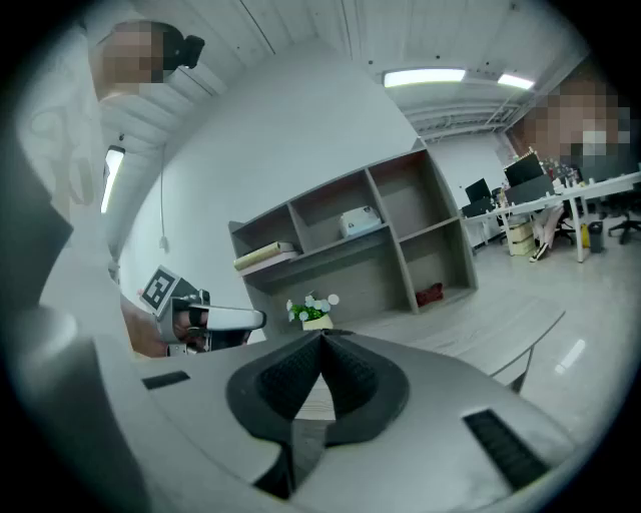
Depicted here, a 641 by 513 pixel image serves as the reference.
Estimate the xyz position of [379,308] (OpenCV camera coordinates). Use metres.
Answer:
(0.250, 0.235, 0.616)

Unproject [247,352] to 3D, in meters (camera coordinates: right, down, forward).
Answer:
(-0.037, 0.049, 0.063)

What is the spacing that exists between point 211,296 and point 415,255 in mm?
1184

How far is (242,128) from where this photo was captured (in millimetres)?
762

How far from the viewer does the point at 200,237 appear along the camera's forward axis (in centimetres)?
86.0

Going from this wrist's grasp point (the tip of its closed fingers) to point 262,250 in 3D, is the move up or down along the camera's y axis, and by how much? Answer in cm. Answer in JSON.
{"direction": "up", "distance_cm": 6.5}

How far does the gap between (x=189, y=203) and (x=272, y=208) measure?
88.1 centimetres

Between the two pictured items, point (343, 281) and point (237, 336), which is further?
point (343, 281)

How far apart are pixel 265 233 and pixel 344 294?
47.4 centimetres

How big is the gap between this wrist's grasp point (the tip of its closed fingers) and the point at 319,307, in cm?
47.7

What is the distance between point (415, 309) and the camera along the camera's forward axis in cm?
46.8

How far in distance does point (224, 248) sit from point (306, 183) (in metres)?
0.601

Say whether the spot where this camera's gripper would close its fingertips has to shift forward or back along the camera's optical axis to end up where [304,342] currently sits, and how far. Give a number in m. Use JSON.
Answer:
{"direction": "back", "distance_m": 0.022}

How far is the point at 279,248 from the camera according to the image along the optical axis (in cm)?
53.0

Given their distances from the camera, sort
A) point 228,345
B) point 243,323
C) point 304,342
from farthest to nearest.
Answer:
point 228,345 > point 243,323 > point 304,342

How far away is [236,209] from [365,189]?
2.259 ft

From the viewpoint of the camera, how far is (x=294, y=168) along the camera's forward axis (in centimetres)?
68.6

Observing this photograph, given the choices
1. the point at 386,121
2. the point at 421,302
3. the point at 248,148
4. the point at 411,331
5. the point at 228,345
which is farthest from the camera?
the point at 248,148

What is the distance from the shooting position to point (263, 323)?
187mm

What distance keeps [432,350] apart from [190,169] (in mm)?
1722

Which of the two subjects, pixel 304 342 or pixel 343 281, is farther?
pixel 343 281

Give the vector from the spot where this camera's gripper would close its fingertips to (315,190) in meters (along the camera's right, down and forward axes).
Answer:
(-0.014, -0.287, 0.427)

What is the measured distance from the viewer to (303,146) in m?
0.671

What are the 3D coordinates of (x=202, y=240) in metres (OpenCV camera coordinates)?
(-0.793, -0.089, 0.856)

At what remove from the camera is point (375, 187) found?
0.477 m

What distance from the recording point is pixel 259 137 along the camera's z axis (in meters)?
0.731

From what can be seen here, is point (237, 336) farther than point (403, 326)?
No
